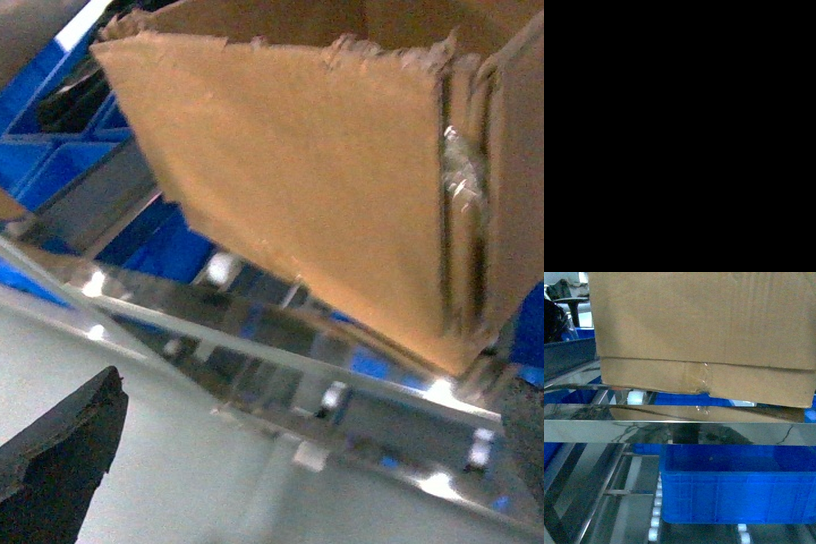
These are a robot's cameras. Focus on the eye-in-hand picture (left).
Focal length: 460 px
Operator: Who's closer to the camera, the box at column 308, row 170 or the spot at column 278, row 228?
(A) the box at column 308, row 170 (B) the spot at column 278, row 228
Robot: A
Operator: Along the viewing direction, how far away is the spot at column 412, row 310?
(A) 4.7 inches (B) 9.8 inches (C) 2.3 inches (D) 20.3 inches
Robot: B
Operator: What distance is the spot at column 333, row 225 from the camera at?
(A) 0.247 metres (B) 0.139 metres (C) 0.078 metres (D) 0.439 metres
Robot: A
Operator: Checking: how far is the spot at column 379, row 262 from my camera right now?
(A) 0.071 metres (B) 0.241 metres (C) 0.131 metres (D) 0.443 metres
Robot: B
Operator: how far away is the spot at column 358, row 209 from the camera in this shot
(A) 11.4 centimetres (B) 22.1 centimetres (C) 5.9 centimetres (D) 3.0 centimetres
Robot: B
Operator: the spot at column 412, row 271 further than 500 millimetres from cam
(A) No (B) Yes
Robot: A
